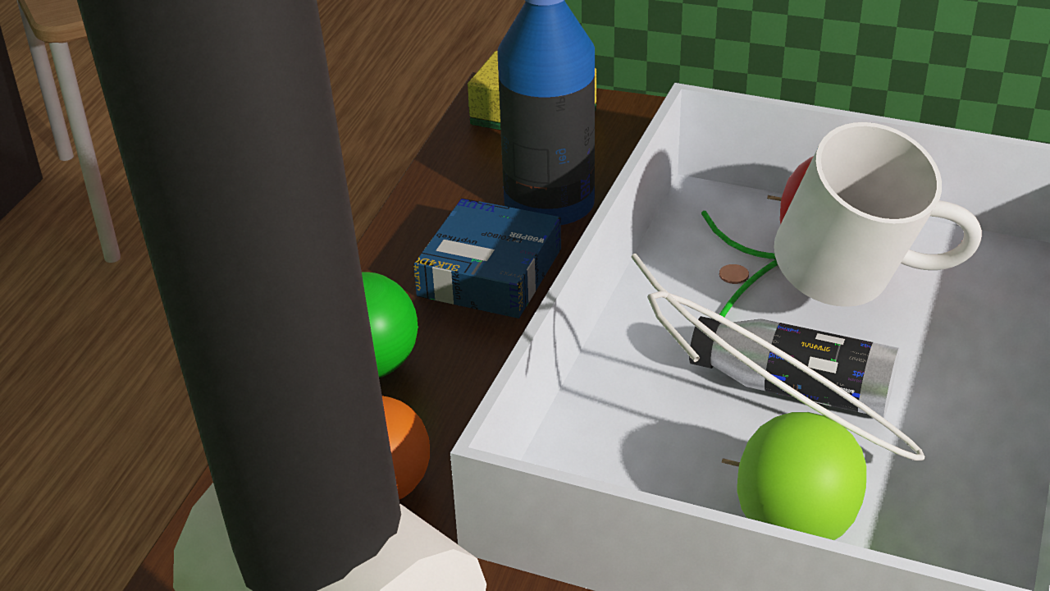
Guess how far the coin at pixel 733,273 is from the lens.
A: 613 millimetres
B: 964 millimetres
B
Guess how far point 887,1 is from the lens.
A: 725 millimetres
B: 1314 millimetres
B
Guess how far point 408,510 is from the lens.
A: 291 millimetres
B: 603 millimetres
B
Guess how far the mug at pixel 854,240 is from the lens.
A: 219 millimetres
B: 425 millimetres
C: 825 millimetres
C
Guess how far point 697,472 is from the lens.
A: 1719 millimetres
B: 821 millimetres
C: 3599 millimetres
D: 392 millimetres
B
Guess how far point 579,446 is from the lens.
A: 1229 millimetres
B: 840 millimetres
C: 1799 millimetres
D: 574 millimetres
B
the depth at point 35,42?
A: 3818 millimetres
B: 2657 millimetres
B
